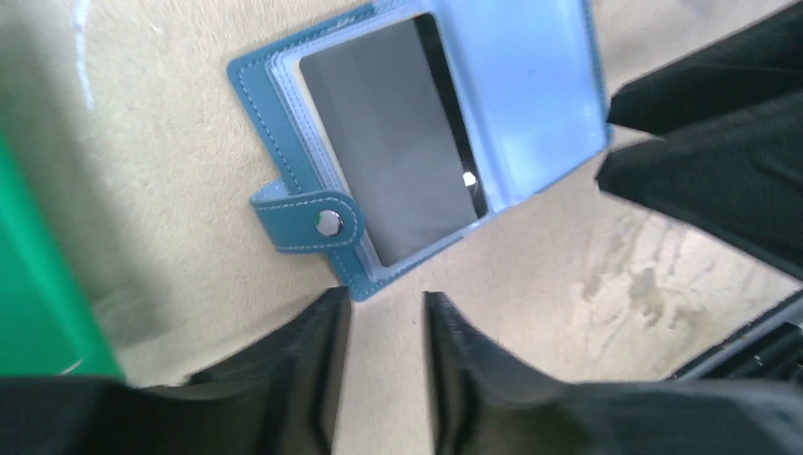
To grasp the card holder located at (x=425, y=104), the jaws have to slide right.
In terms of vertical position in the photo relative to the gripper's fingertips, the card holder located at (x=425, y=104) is further up.
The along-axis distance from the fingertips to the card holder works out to 6.0 cm.
